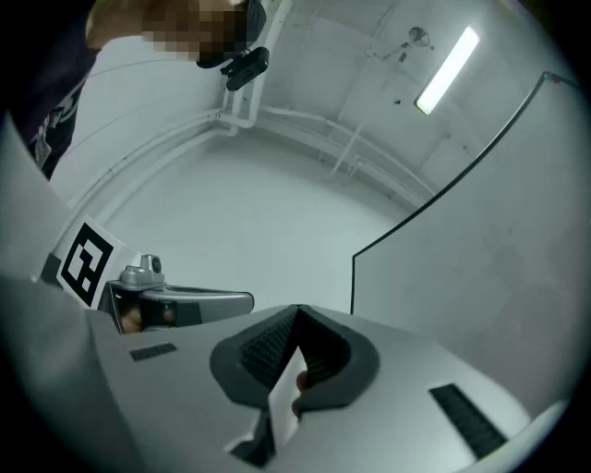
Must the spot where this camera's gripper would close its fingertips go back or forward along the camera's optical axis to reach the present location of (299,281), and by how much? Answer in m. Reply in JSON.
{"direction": "forward", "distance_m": 0.842}

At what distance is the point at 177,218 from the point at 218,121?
1.238 m

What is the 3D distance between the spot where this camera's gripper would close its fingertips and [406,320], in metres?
0.454

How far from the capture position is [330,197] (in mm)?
1563

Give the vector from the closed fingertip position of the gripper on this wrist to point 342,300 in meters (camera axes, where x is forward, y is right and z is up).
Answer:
(0.837, 0.338, -0.421)

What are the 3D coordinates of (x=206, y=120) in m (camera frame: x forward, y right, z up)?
(1.012, -0.898, 1.147)

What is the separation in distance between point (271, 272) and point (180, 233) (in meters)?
0.734

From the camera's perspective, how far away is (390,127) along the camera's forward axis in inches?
54.53

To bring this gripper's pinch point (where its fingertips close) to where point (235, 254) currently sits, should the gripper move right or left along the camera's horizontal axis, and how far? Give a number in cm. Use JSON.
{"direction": "left", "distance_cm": 41.6}

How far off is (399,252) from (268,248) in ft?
2.674

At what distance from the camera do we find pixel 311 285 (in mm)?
955

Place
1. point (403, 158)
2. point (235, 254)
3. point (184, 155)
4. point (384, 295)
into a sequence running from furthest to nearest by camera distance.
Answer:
point (403, 158) > point (184, 155) > point (235, 254) > point (384, 295)

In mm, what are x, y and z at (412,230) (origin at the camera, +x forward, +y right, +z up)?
(436, 431, 20)

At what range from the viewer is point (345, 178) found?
1.862m

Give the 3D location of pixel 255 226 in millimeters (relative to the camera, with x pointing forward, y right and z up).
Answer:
(1074, -325, 71)

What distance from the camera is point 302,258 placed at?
3.445 ft

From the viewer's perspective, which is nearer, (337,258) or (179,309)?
(179,309)

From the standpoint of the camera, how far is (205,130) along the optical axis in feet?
3.878

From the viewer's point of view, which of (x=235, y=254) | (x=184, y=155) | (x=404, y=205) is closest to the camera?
(x=235, y=254)

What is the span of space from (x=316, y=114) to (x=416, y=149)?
1.491 metres

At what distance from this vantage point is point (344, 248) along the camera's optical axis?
1226mm

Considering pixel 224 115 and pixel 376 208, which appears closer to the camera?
pixel 224 115

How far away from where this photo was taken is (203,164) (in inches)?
50.08

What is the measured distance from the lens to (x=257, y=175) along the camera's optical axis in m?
1.412

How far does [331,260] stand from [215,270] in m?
0.865

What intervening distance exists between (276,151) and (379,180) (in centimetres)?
153.7

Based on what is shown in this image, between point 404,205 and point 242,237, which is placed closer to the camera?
point 242,237
